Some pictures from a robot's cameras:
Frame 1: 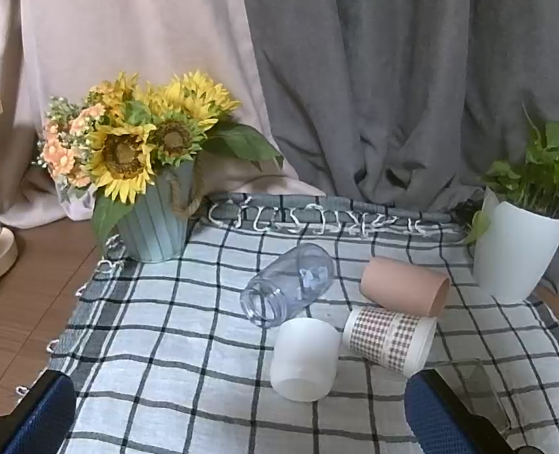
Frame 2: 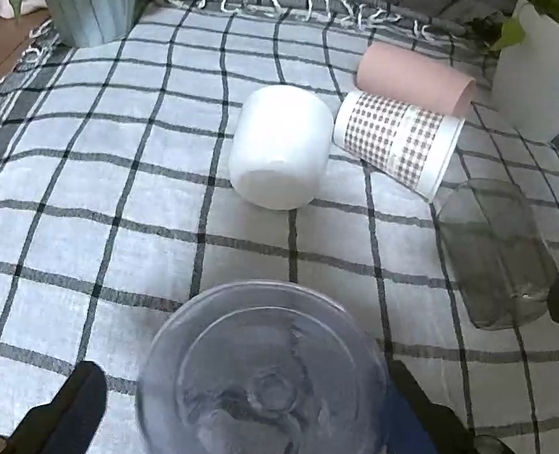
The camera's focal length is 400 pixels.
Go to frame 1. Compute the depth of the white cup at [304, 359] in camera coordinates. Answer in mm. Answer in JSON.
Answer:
{"result_mm": 356}
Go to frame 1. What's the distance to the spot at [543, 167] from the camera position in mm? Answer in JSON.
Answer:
{"result_mm": 442}
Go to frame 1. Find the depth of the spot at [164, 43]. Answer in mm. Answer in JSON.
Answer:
{"result_mm": 564}
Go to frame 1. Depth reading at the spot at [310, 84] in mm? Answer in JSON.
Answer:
{"result_mm": 579}
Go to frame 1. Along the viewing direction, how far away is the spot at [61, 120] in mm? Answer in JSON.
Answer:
{"result_mm": 417}
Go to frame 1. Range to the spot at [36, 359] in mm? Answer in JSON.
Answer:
{"result_mm": 388}
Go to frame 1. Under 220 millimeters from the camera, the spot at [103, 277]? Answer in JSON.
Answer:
{"result": false}
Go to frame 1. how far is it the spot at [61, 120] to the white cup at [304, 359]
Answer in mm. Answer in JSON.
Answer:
{"result_mm": 384}
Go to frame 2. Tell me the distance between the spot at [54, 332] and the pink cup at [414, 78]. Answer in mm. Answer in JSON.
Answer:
{"result_mm": 349}
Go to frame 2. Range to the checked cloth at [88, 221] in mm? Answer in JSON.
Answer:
{"result_mm": 249}
